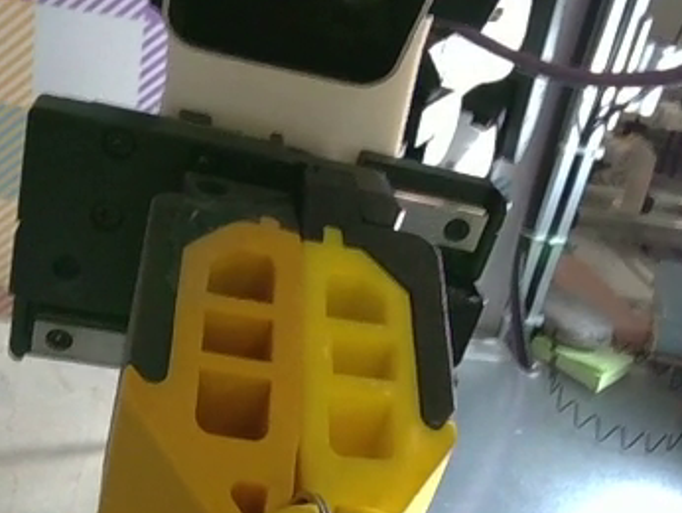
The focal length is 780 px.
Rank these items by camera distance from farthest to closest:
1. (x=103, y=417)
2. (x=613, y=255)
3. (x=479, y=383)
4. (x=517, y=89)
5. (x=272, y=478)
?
(x=613, y=255) → (x=479, y=383) → (x=103, y=417) → (x=517, y=89) → (x=272, y=478)

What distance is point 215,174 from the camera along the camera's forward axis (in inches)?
5.71

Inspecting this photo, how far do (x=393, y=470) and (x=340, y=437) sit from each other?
0.010 metres

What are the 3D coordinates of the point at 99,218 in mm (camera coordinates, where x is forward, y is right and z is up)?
(146, -46, 7)

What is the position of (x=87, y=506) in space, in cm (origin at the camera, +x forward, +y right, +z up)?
(48.5, -16.1, -15.9)

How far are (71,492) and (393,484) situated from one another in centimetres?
44.2

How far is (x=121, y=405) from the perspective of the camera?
0.103m

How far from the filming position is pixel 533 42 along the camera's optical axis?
1.540 feet

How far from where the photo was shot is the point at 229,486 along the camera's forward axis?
0.325 ft

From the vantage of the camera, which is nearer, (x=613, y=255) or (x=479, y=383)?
(x=479, y=383)

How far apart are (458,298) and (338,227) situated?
1.88 inches

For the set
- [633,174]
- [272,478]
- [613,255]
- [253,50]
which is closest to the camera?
[272,478]

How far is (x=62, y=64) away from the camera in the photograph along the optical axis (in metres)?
0.640

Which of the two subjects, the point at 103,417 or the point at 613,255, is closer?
the point at 103,417

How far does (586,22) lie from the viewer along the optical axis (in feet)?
2.194

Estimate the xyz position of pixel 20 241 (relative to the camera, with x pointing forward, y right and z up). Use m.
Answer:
(0.146, -0.061, 0.003)

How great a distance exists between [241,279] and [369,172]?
0.039 m

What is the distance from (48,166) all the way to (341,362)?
2.54 inches

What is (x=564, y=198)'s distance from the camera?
0.715 m

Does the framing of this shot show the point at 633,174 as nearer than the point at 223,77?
No

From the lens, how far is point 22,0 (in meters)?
0.614

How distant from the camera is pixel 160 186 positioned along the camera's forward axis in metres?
0.144
